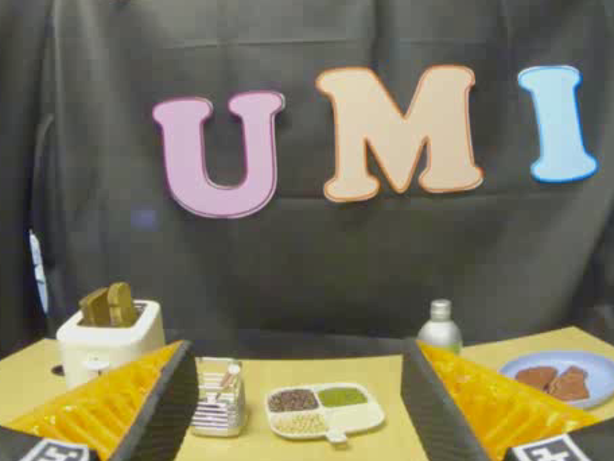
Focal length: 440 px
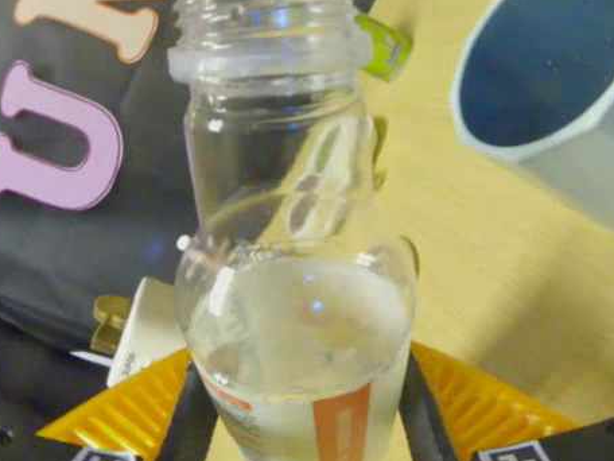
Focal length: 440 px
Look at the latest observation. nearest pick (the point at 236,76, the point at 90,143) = point at 236,76
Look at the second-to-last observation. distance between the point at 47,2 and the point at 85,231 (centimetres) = 68.6
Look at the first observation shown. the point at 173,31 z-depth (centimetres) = 90.7
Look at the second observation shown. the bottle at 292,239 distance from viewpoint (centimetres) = 9.2
